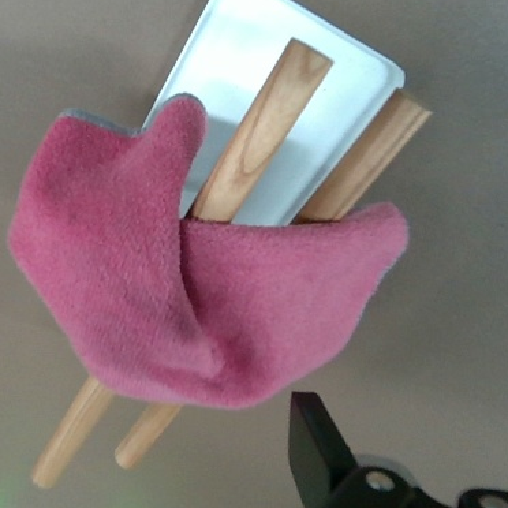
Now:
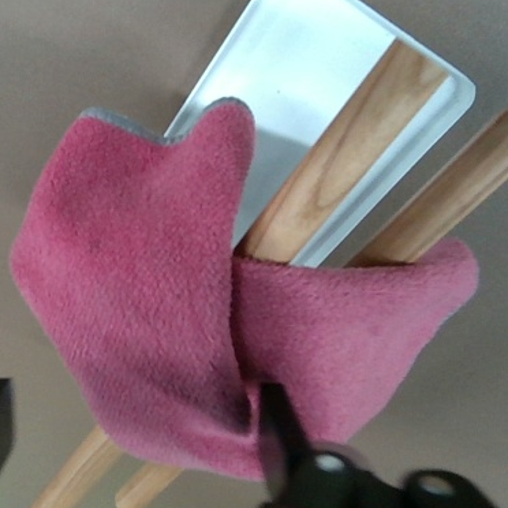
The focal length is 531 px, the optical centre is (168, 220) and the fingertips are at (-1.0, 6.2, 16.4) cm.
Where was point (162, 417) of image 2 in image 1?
[134, 353]
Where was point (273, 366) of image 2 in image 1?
[220, 306]
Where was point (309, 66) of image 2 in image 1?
[259, 62]
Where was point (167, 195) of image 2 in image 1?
[129, 174]
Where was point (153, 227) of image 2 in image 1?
[118, 199]
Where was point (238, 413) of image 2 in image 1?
[194, 345]
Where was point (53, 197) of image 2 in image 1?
[39, 182]
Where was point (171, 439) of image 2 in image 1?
[143, 372]
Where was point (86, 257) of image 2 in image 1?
[67, 227]
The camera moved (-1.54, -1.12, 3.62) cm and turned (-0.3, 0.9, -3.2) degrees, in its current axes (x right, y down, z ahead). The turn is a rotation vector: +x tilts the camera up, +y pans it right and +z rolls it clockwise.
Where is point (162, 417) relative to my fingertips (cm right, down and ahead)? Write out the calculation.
Match in image 1: (134, 353)
Lens distortion: small
Corrected for the turn = (134, 353) rotated by (0.3, -0.9, 3.2) degrees = (118, 348)
Disparity in y = 348 - 417 = -69 px
Pixels from centre = 348 - 220 = 128 px
Depth = (focal length * move down - pixels from centre * move ahead) / disparity = (531 * (-1.12) - 128 * 3.62) / (-69) = (-594.72 - 463.36) / (-69) = -1058.08 / (-69) = 15.3 cm
Right of the camera = (x - centre x) * depth / focal length = (162 - 168) * 15.3 / 531 = -0.2 cm
Down from the camera = (y - centre y) * depth / focal length = (417 - 220) * 15.3 / 531 = 5.7 cm
Offset = (right, down, depth) - fingertips = (-0.2, 5.7, 15.3) - (-1.0, 6.2, 16.4) = (0.8, -0.5, -1.1) cm
Between the fingers? yes
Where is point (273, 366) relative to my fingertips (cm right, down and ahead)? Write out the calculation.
Match in image 1: (220, 306)
Lens distortion: small
Corrected for the turn = (220, 306) rotated by (0.3, -0.9, 3.2) degrees = (207, 306)
Disparity in x = 207 - 273 = -66 px
Pixels from centre = 207 - 168 = 39 px
Depth = (focal length * move right - pixels from centre * move ahead) / disparity = (531 * (-1.54) - 39 * 3.62) / (-66) = (-817.74 - 141.18) / (-66) = -958.92 / (-66) = 14.5 cm
Right of the camera = (x - centre x) * depth / focal length = (273 - 168) * 14.5 / 531 = 2.9 cm
Down from the camera = (y - centre y) * depth / focal length = (366 - 220) * 14.5 / 531 = 4.0 cm
Offset = (right, down, depth) - fingertips = (2.9, 4.0, 14.5) - (-1.0, 6.2, 16.4) = (3.9, -2.2, -1.9) cm
Between the fingers? no
